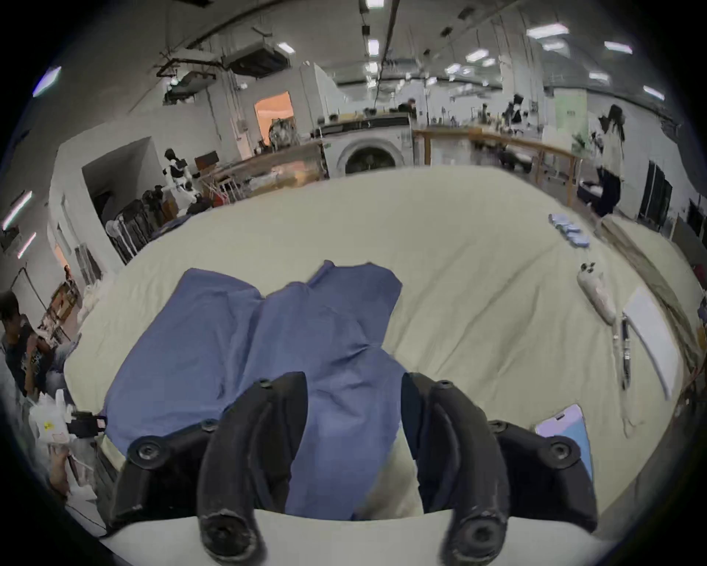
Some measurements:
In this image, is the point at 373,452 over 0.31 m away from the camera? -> no
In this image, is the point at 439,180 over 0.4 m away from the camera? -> yes
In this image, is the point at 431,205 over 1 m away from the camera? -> no
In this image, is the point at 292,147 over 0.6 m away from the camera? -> yes
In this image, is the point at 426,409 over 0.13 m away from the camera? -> no
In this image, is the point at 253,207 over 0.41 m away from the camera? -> yes
